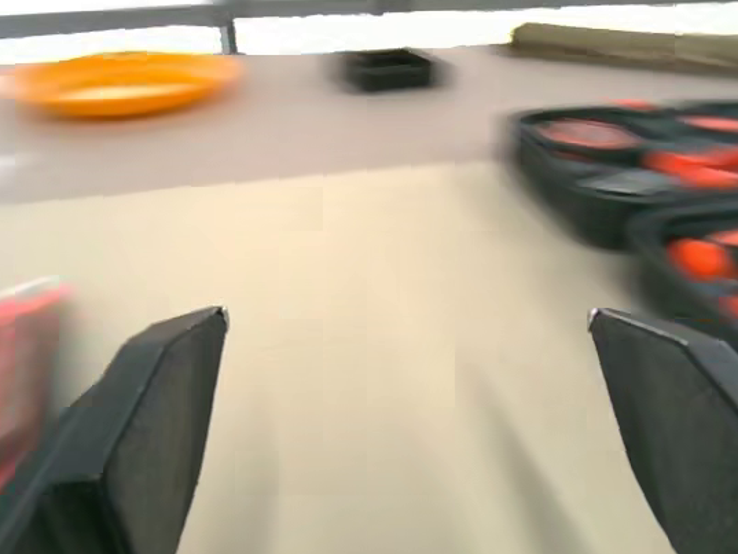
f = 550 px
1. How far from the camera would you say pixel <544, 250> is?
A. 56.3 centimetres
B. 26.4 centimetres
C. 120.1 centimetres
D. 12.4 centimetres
B
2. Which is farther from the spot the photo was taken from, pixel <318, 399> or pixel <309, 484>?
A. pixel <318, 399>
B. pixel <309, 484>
A
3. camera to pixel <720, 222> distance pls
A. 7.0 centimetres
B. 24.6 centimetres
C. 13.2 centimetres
B
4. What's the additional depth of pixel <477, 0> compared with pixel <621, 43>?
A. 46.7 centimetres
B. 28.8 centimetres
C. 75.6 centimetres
B
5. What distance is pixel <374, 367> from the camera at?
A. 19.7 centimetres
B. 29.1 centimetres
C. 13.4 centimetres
A
